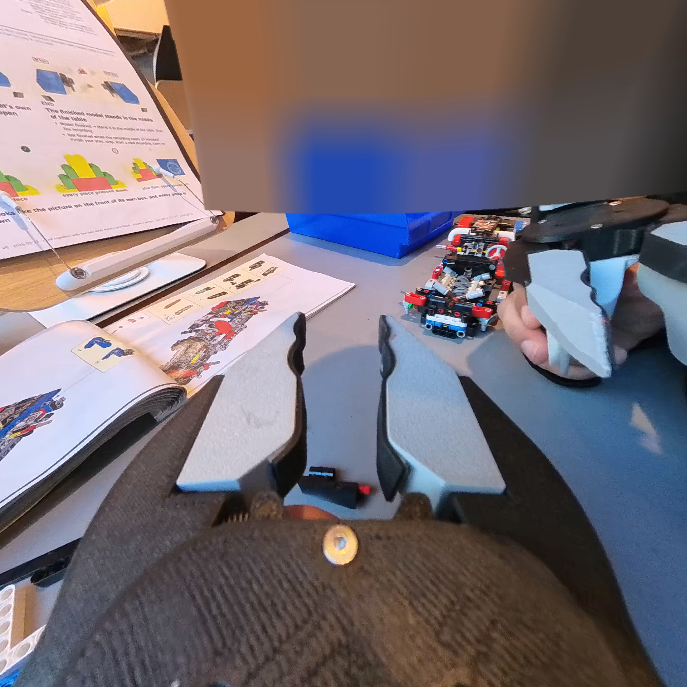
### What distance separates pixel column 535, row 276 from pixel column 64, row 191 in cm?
I get 45.4 cm.

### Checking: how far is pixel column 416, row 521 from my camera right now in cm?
5.3 cm.

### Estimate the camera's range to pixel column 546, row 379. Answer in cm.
Maybe 24.1 cm.

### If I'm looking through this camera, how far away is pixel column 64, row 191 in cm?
Approximately 31.3 cm.

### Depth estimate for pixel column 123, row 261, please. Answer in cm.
Somewhere near 32.8 cm.

